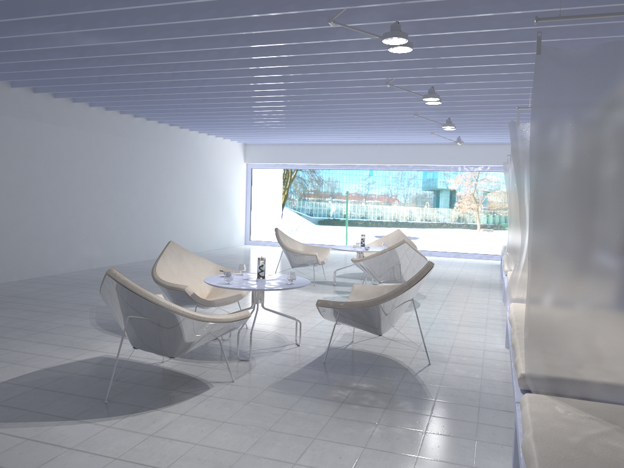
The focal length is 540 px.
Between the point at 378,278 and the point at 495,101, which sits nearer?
the point at 378,278

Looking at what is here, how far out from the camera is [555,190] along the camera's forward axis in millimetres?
2303

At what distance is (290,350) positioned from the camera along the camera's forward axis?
420 cm

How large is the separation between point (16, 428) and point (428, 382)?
239 cm

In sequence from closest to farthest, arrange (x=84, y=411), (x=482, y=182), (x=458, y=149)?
(x=84, y=411) → (x=458, y=149) → (x=482, y=182)

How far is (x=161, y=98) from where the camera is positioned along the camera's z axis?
730 cm

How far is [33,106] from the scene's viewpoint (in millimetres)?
7129

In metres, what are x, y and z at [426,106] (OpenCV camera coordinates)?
(1.53, -1.70, 7.20)

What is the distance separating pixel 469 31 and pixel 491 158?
25.4 feet

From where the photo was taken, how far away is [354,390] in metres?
3.36

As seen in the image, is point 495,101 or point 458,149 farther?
point 458,149

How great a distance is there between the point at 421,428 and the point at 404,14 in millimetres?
2748

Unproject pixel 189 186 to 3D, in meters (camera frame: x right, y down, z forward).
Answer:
(-2.46, -0.95, 10.83)

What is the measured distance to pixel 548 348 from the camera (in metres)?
2.34

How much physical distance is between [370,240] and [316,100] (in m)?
7.13

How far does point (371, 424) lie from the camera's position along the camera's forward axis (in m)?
2.85

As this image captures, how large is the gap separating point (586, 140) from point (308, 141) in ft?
33.3

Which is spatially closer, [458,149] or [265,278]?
[265,278]

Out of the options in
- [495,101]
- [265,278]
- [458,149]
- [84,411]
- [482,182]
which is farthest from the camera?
[482,182]

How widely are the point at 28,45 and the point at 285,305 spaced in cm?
354

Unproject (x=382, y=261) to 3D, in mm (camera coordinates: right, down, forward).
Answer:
(812, 320, 6232)

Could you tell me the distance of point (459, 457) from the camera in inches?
98.7

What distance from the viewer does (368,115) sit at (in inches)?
322
